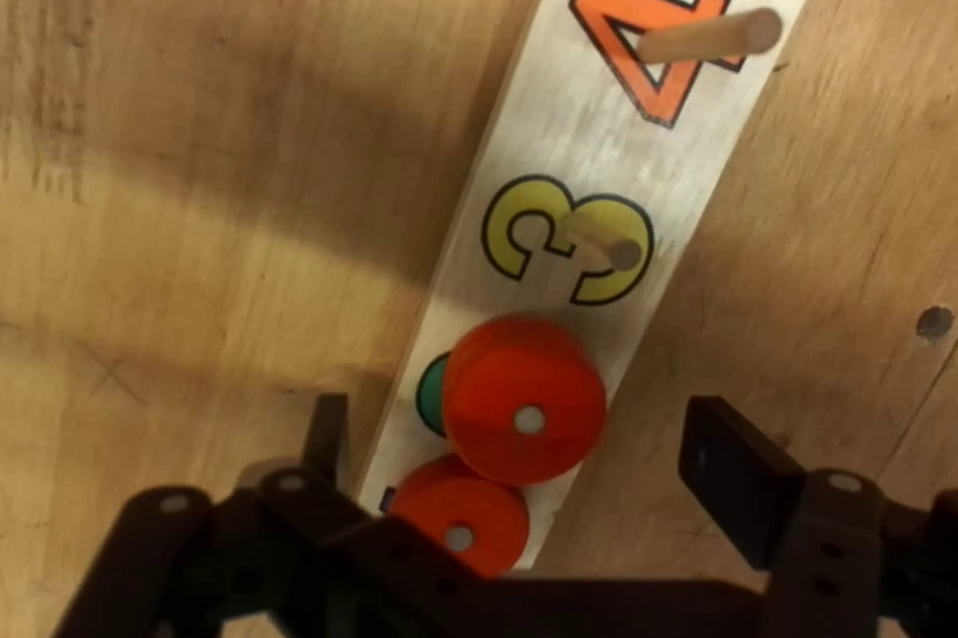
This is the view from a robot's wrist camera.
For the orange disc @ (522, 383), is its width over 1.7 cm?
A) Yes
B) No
A

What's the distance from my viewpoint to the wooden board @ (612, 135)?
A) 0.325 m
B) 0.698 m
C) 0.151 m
C

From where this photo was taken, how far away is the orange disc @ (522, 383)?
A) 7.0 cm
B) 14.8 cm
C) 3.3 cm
B

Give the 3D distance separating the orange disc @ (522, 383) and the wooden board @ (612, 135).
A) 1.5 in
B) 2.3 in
B

